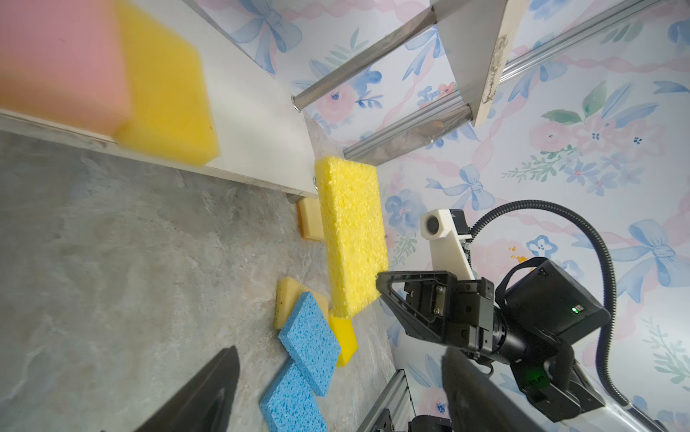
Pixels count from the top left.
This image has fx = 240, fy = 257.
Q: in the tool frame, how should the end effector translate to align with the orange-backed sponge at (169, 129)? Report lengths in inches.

left by 5.0in, up by 2.5in

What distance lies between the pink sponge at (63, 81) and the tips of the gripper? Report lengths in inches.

7.9in

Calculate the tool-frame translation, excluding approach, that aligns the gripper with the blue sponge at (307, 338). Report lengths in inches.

left by 1.6in, down by 8.0in

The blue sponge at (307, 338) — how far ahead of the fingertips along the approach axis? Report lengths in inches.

7.0in

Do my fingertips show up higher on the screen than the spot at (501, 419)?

yes

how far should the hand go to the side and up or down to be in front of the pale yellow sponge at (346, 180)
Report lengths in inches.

right by 0.3in, up by 1.0in

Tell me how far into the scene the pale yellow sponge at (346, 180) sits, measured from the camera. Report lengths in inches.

8.1in

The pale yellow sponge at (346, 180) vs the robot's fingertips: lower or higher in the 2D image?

higher

